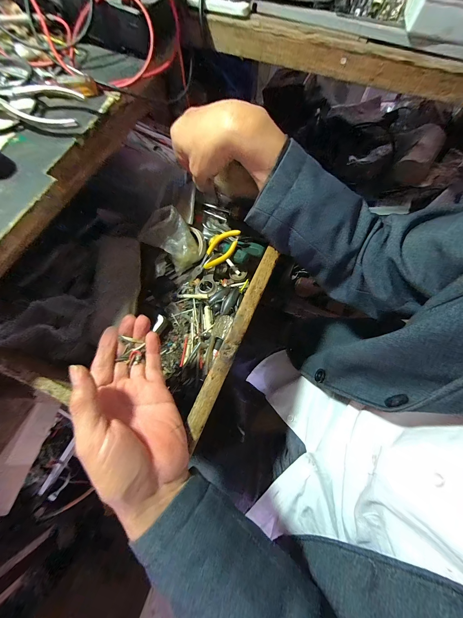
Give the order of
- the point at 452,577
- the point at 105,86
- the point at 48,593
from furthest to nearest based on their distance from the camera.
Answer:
the point at 48,593, the point at 105,86, the point at 452,577

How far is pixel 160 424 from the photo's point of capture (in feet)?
0.731

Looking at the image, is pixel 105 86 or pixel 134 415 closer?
pixel 134 415

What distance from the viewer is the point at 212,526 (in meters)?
0.204

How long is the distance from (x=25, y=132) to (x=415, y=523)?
0.503 m

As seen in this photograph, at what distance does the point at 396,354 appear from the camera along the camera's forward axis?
231 mm

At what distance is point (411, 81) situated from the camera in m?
0.296

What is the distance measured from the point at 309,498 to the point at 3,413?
0.447 meters

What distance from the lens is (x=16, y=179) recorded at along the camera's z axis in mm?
224

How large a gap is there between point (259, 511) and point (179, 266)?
425 mm

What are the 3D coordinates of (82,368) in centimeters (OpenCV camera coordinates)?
(-12.4, 4.9, 19.6)

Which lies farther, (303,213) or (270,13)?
(270,13)

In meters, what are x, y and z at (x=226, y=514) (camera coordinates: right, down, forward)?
(-0.005, 0.190, 0.218)

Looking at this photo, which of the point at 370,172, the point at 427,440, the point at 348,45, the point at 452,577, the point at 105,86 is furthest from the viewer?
the point at 370,172

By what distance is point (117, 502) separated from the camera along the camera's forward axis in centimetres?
17.7

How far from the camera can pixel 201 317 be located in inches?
15.11

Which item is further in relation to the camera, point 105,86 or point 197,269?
point 197,269

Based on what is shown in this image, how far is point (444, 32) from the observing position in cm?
26.7

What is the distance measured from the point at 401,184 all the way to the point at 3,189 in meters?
0.775

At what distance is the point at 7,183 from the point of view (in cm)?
22.2

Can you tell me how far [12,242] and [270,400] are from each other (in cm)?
43.0

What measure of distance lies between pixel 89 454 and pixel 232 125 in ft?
1.058

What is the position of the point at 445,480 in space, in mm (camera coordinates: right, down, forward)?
(164, 131, 180)
